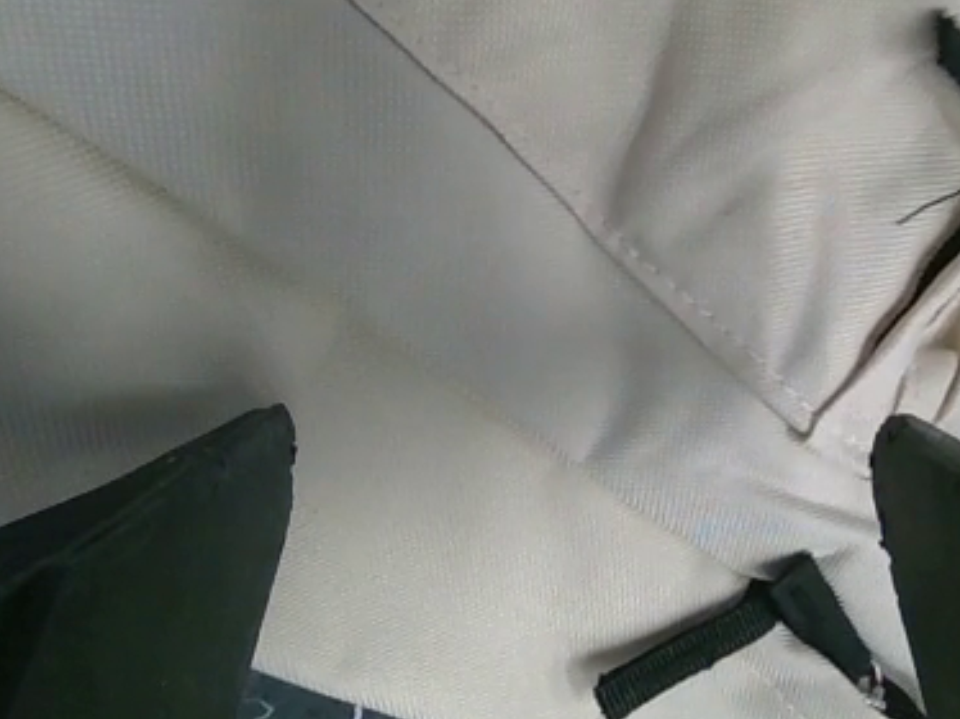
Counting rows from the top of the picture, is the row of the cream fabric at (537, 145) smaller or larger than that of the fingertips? smaller
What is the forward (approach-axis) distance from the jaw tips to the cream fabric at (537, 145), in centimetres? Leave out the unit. 3.2
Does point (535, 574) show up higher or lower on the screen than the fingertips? lower
